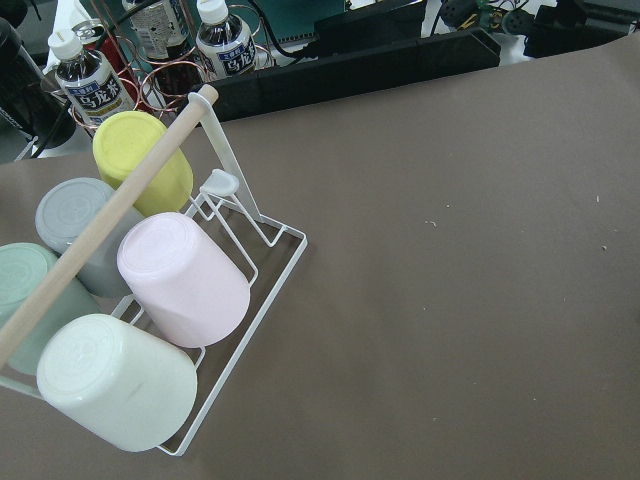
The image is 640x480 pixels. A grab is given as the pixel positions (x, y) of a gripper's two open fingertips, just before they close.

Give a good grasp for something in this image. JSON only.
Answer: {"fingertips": [[198, 217], [257, 190]]}

